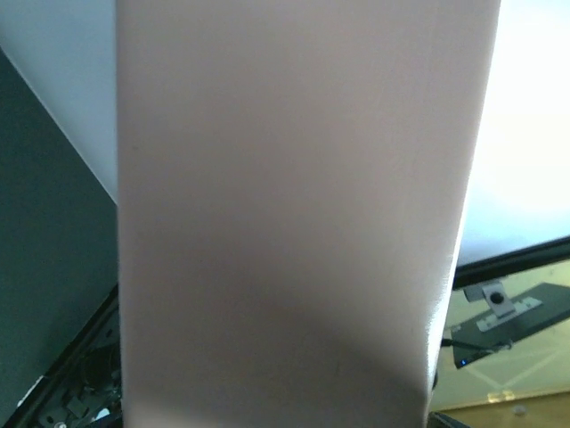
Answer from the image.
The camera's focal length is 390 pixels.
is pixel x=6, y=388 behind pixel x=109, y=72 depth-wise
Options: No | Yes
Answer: No
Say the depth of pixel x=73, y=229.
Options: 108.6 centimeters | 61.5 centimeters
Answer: 61.5 centimeters
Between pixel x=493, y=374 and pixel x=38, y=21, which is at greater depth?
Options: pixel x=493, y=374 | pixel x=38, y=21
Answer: pixel x=493, y=374
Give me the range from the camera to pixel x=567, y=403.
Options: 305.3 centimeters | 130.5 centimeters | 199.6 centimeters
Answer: 305.3 centimeters
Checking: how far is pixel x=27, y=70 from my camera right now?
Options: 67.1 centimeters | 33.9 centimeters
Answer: 67.1 centimeters
